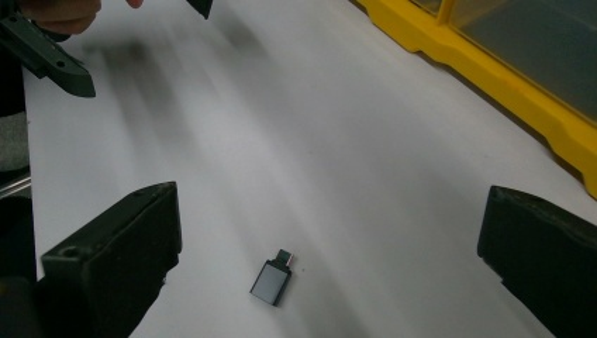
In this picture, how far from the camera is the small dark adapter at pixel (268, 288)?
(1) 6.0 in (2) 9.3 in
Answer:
1
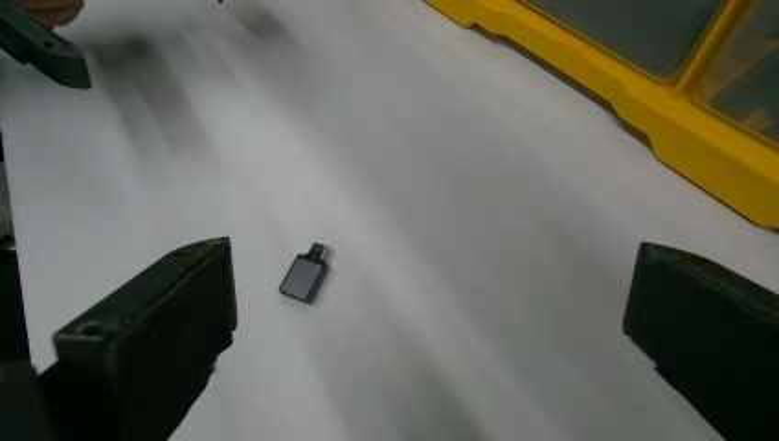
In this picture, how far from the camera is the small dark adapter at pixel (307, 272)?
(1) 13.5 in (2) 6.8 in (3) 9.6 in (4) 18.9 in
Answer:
2
